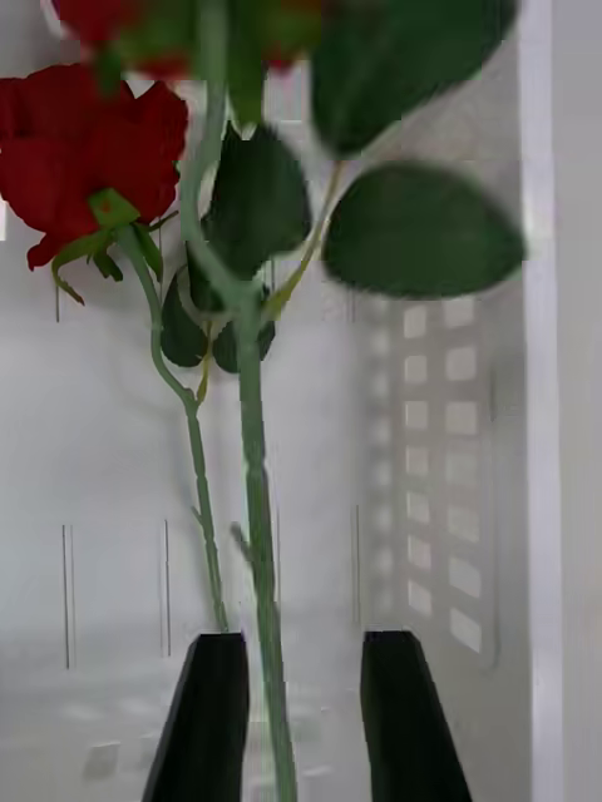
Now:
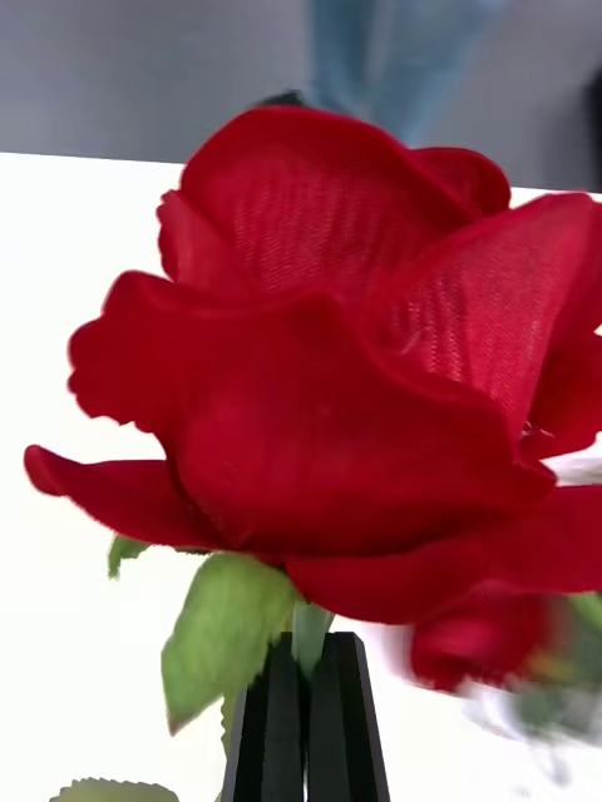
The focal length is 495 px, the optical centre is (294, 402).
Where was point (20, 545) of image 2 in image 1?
out of view
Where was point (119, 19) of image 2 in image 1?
out of view
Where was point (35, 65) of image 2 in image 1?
out of view
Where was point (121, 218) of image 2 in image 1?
out of view
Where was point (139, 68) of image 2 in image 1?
out of view
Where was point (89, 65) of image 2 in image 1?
out of view
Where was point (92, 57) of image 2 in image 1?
out of view
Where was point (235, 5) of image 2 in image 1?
out of view
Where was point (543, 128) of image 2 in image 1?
out of view
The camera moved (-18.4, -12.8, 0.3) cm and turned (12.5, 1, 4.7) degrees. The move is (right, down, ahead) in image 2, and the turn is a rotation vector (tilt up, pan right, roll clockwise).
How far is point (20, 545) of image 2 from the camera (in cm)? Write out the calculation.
In image 1: out of view, so can't triangulate
Depth by eye ≈ 23.0 cm
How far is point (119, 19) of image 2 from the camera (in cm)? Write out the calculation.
In image 1: out of view, so can't triangulate
Depth by eye ≈ 114.0 cm
